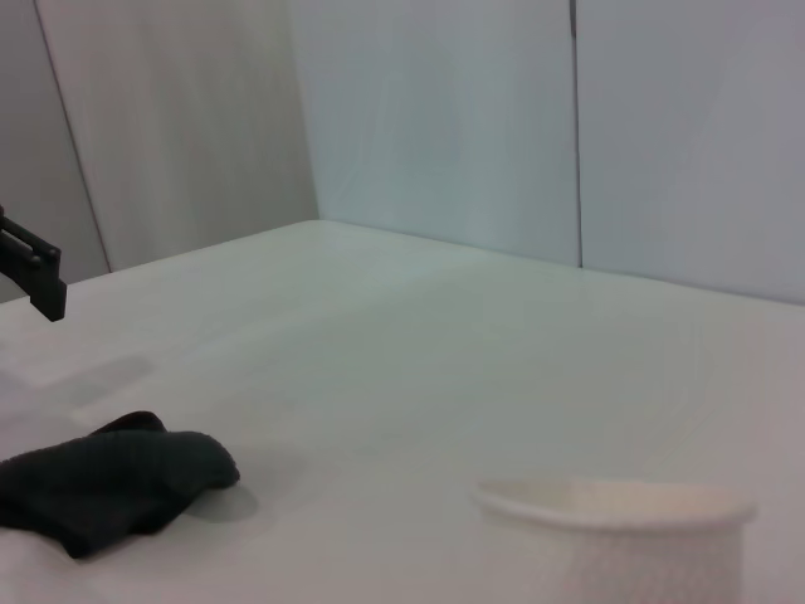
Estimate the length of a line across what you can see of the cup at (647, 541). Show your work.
Real size ≈ 9.4 cm
Edges: (484, 541), (741, 541)
Size in pixels = 741 - 484 = 257 px
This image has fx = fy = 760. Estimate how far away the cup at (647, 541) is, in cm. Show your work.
Depth = focal length × real size / size in pixels = 760 × 9.4 / 257 = 27.8 cm
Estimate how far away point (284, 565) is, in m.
0.30
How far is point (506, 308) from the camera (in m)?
0.54
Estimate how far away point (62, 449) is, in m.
0.35
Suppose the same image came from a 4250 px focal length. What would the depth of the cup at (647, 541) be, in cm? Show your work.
Depth = focal length × real size / size in pixels = 4250 × 9.4 / 257 = 155.4 cm
